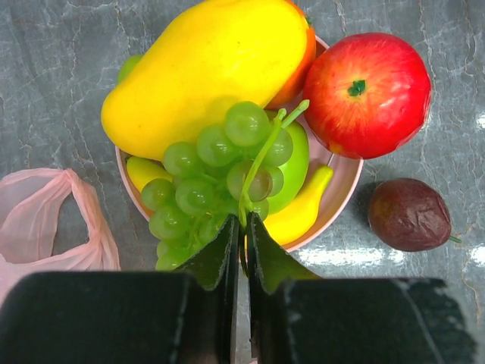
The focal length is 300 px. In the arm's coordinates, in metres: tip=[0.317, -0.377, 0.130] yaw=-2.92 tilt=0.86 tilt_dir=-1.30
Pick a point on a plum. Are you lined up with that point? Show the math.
Plum: pixel (408, 214)
Where the gripper would land if it went straight down: (243, 220)
Offset right in the image ≈ 0.115 m
Offset up in the image ≈ -0.005 m (measured in the arm's xy plane; from this camera angle, the point appears above the landing spot)
Image right, in the arm's axes = (cos(yaw), sin(yaw)) = (cos(-2.92), sin(-2.92)) = (-0.976, -0.220)
Image up, in the arm's axes = (-sin(yaw), cos(yaw)) = (0.220, -0.976)
Move = offset right · image right + offset up · image up = 0.115 · (-0.976, -0.220) + (-0.005) · (0.220, -0.976) = (-0.113, -0.020) m
New position = tip + move = (0.317, -0.377) + (-0.113, -0.020) = (0.204, -0.397) m
Distance to move = √((-0.113)² + (-0.020)²) = 0.115 m
Lined up (within 0.02 m)? 0.115 ≥ 0.02, so no
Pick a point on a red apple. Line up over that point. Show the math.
Red apple: pixel (367, 89)
Where the gripper would land if it went straight down: (243, 220)
Offset right in the image ≈ 0.068 m
Offset up in the image ≈ 0.070 m
Image right, in the arm's axes = (cos(yaw), sin(yaw)) = (cos(-2.92), sin(-2.92)) = (-0.976, -0.220)
Image up, in the arm's axes = (-sin(yaw), cos(yaw)) = (0.220, -0.976)
Move = offset right · image right + offset up · image up = 0.068 · (-0.976, -0.220) + 0.070 · (0.220, -0.976) = (-0.051, -0.083) m
New position = tip + move = (0.317, -0.377) + (-0.051, -0.083) = (0.266, -0.460) m
Distance to move = √((-0.051)² + (-0.083)²) = 0.097 m
Lined up before the move (within 0.02 m)? 0.097 ≥ 0.02, so no
